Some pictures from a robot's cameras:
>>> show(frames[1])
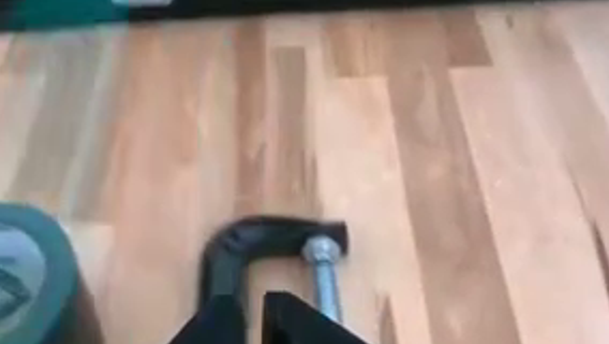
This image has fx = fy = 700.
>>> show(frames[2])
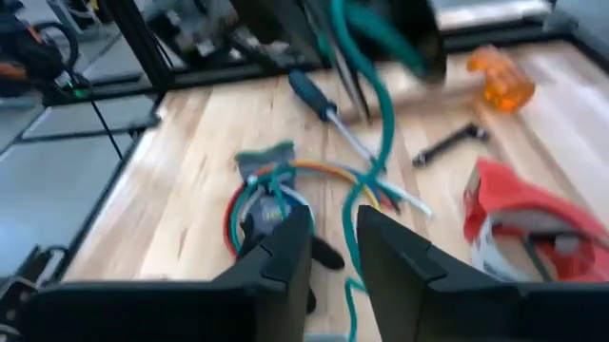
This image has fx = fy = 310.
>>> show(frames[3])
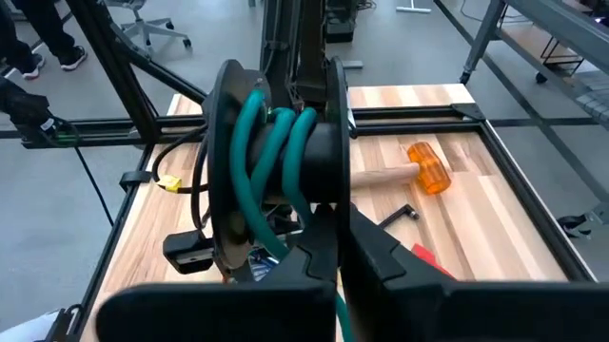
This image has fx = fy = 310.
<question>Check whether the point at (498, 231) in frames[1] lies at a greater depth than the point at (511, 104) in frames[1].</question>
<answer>No.</answer>
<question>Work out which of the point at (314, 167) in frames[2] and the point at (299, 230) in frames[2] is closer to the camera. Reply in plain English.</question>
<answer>Looks like the point at (299, 230) in frames[2].</answer>
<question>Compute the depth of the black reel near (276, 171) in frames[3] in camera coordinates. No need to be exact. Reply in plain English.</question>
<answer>The black reel near (276, 171) in frames[3] sits about 11 cm away.</answer>
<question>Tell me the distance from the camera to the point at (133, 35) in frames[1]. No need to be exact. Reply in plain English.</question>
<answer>Approximately 57 cm.</answer>
